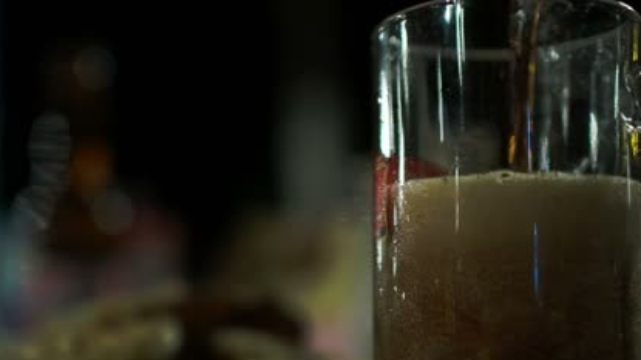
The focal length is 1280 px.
Operator: Tell me the distance from the viewpoint to the blurred glass object at (81, 201). In mm, please.
Robot: 866 millimeters
